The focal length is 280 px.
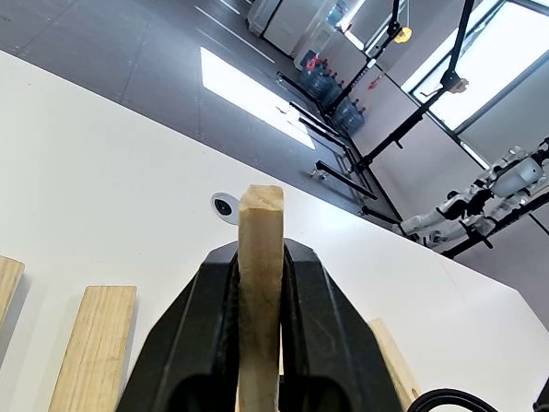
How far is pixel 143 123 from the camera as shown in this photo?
412 millimetres

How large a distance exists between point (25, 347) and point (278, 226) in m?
0.22

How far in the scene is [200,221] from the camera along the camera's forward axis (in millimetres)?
352

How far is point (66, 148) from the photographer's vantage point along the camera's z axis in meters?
0.30

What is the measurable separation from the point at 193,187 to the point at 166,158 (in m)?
0.06

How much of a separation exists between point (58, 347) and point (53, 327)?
0.01m

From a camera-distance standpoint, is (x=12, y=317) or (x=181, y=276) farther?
(x=181, y=276)

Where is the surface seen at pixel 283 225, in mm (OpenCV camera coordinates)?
(2, 5, 73)

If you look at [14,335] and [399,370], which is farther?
[399,370]

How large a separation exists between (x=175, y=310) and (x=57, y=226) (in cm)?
25.0

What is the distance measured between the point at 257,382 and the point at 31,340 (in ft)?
0.64

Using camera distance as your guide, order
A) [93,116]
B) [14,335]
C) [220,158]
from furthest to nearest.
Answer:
[220,158], [93,116], [14,335]

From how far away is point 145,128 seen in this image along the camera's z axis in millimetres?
409

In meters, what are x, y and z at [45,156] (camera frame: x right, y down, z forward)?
(-0.232, -0.050, 0.283)

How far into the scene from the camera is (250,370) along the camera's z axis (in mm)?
76

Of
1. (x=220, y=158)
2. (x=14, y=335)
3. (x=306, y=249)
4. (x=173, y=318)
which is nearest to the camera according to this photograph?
(x=173, y=318)

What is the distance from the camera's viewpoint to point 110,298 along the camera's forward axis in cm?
20.9

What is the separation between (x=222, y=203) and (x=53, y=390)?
27.0 centimetres

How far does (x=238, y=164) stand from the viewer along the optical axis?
49.9 cm

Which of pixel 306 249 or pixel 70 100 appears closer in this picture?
pixel 306 249

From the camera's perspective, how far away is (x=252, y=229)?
0.07 meters

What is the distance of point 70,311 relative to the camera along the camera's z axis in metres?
0.21

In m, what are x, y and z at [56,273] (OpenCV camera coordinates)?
(-0.175, 0.054, 0.219)
